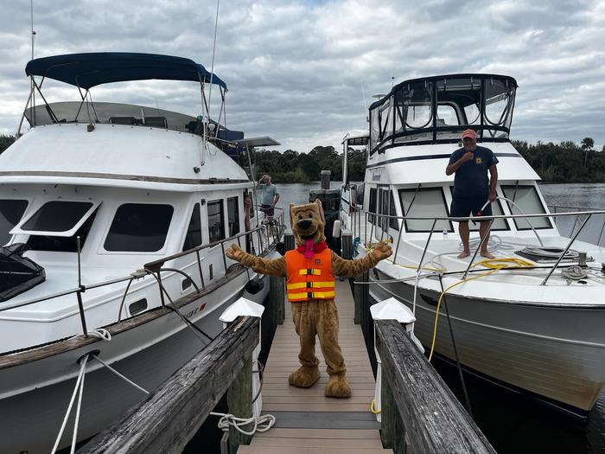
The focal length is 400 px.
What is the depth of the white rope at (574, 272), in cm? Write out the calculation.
Edge pixels: (562, 275), (586, 270)
Actual span ~ 26.0 cm
Apparent span = sqrt((586 - 562)**2 + (275 - 270)**2) = 25 px
Distance = focal length * actual span / apparent span = 400 * 26.0 / 25 = 416.0 cm
